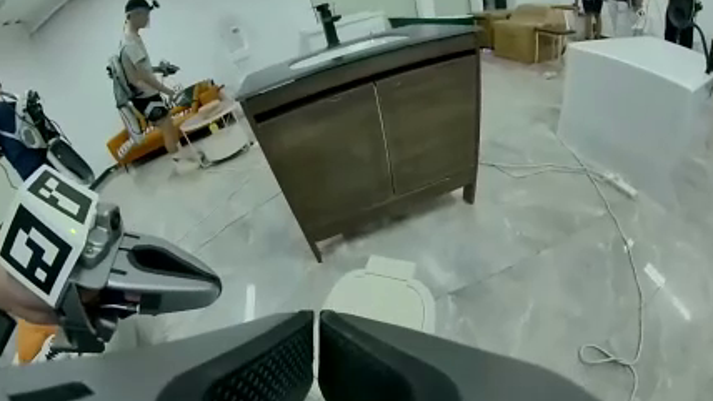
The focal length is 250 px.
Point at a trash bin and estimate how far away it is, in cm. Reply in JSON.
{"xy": [380, 292], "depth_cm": 48.4}
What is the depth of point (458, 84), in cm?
73.5
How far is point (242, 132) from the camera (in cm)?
230.0
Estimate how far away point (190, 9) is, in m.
2.593
